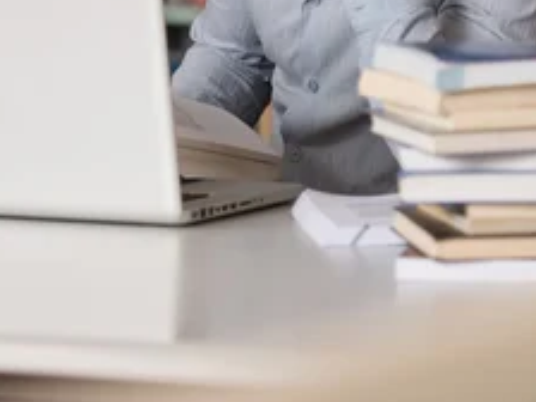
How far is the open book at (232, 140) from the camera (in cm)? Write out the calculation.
Edge pixels: (176, 153), (279, 153)
Actual size ≈ 8.8 cm
Size in the image = 279 - 176 = 103 px
Focal length ≈ 3740 px
Distance from the camera = focal length * actual size / size in the image = 3740 * 8.8 / 103 = 319.5 cm
